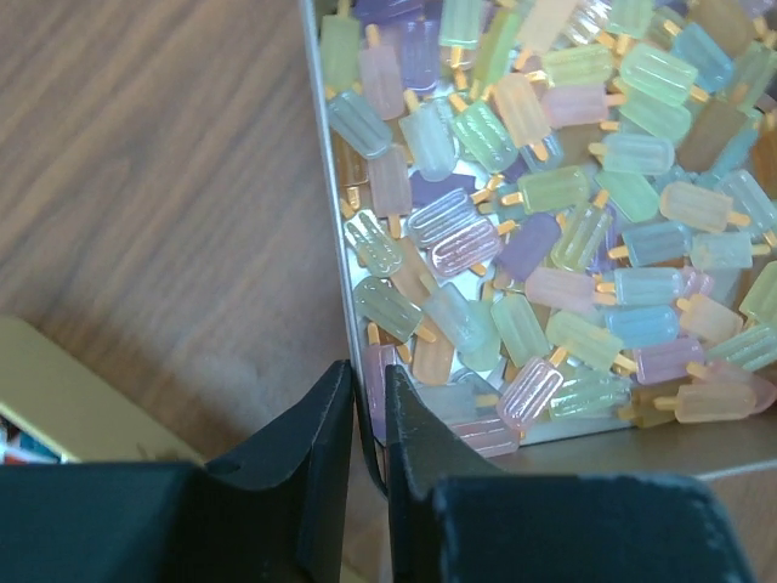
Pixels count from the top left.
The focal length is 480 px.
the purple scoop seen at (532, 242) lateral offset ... Right 6.0cm
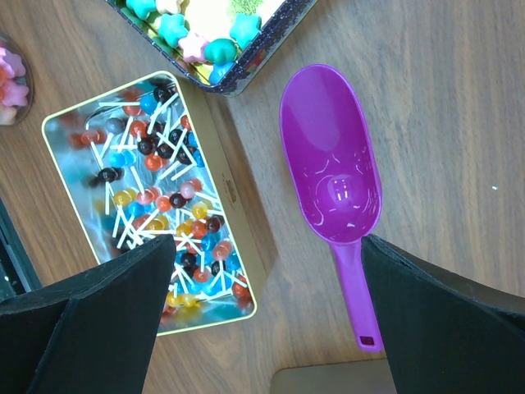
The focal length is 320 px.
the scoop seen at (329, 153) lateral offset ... Right 4.6cm
